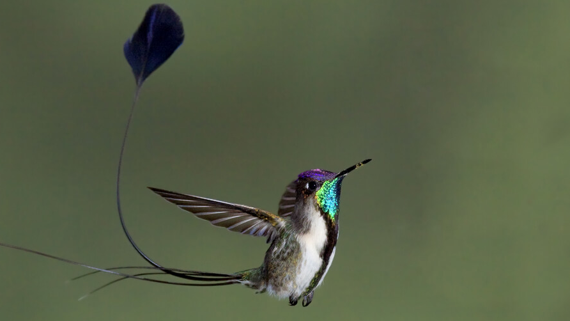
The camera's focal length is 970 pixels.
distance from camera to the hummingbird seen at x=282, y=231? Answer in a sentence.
The camera is separated from the hummingbird seen at x=282, y=231 by 34.8 cm.
